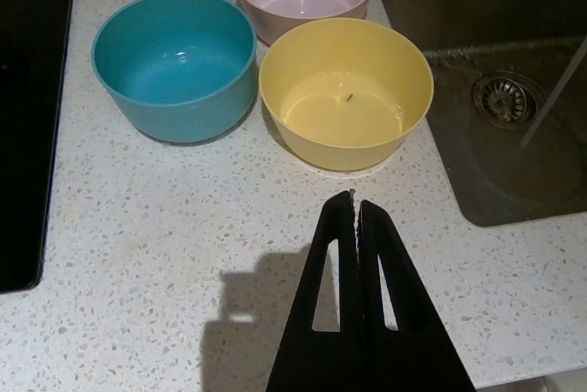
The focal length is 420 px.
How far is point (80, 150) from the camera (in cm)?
31.8
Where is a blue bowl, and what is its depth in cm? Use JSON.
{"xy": [175, 43], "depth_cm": 33.8}
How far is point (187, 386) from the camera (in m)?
0.246
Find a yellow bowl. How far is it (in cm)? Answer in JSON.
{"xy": [345, 72], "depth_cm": 34.3}
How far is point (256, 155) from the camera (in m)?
0.320
